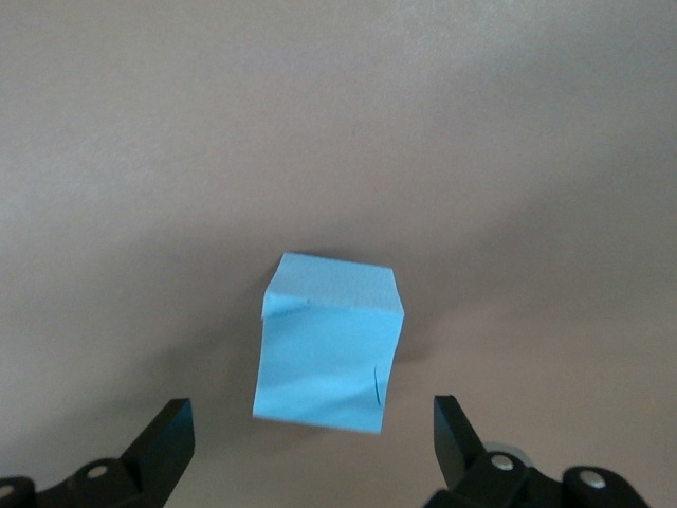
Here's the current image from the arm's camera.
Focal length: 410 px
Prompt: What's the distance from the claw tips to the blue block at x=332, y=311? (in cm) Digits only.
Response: 4.2

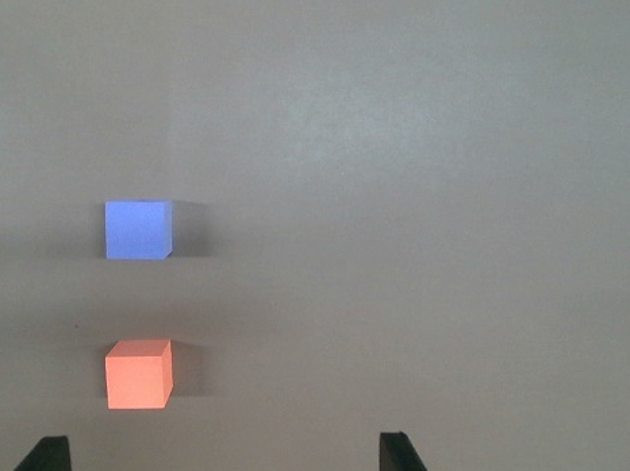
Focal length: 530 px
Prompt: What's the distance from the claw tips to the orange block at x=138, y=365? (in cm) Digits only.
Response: 42.7

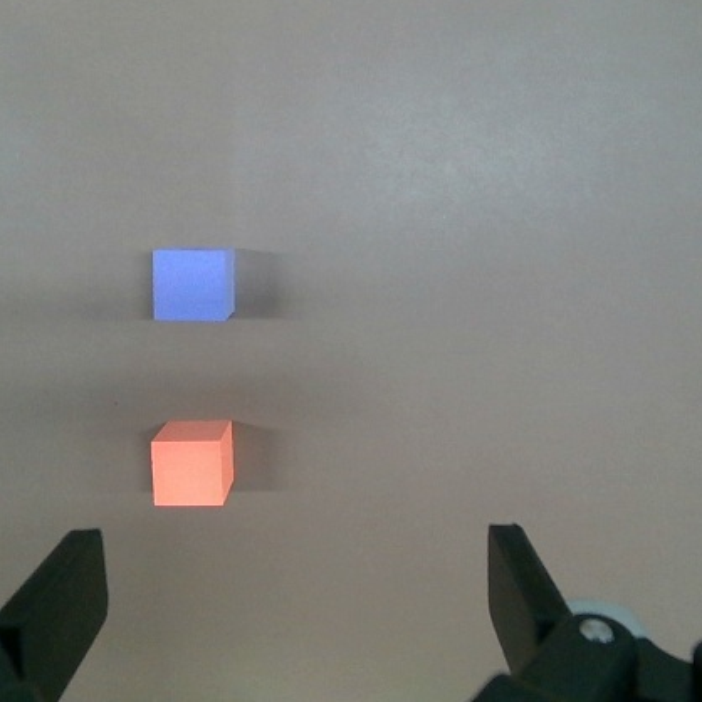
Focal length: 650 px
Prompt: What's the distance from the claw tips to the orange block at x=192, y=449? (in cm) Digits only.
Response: 43.1

